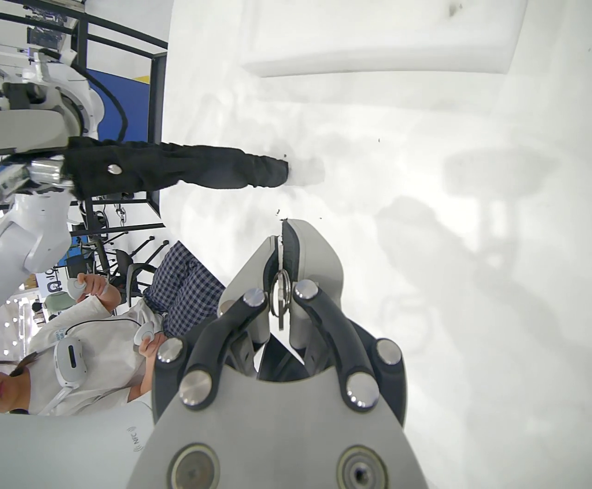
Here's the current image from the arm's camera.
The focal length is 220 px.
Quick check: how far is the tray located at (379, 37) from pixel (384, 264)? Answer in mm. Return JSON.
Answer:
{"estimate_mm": 222}
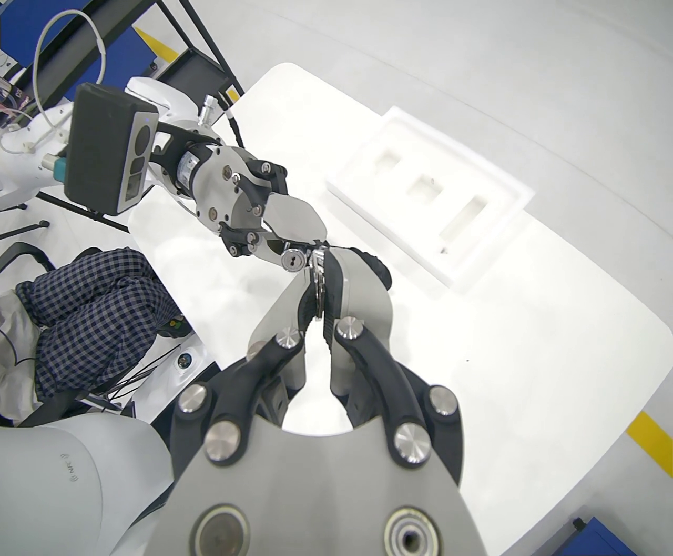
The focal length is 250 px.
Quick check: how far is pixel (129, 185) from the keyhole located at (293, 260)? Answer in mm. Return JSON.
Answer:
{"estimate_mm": 113}
